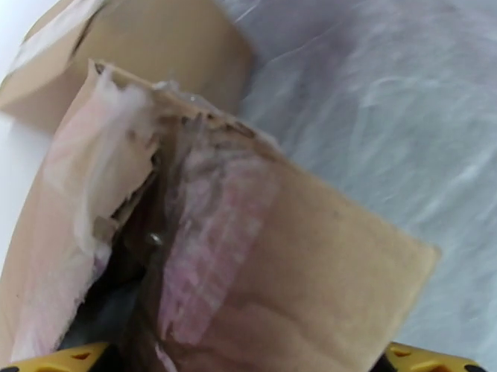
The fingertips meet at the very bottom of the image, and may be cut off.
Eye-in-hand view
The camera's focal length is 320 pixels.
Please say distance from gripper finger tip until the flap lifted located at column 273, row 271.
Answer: approx 4 cm
